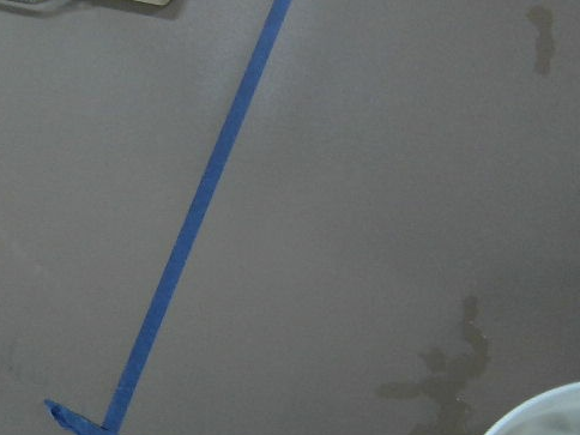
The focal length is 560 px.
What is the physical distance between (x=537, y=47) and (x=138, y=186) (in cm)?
20.8

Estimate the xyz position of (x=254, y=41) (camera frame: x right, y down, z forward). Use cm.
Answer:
(-1.9, -9.6, 30.7)

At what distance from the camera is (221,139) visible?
29.4cm

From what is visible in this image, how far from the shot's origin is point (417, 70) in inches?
10.85

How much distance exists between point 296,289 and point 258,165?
0.067m

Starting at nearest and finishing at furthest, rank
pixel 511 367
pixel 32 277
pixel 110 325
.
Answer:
pixel 511 367
pixel 110 325
pixel 32 277

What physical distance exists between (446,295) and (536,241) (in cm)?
4.4

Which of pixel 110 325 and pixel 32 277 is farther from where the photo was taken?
pixel 32 277

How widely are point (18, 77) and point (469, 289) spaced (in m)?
0.285

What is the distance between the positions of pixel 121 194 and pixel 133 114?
46 millimetres

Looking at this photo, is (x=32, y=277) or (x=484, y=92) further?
(x=32, y=277)

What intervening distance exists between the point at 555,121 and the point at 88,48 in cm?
25.6

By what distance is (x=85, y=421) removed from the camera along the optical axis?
27.3 cm

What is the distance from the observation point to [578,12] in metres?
0.263

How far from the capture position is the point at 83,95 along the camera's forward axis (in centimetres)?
32.2

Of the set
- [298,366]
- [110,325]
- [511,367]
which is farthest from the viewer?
[110,325]

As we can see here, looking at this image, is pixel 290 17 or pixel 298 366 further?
pixel 290 17

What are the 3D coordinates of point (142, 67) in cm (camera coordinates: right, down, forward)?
(-8.4, -8.5, 31.7)

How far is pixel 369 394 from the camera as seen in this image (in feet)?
0.796

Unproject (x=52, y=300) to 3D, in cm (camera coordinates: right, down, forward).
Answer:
(-12.8, 4.4, 29.4)

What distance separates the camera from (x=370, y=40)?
286 mm

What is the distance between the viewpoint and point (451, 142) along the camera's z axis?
0.862 ft

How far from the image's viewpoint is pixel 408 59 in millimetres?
278
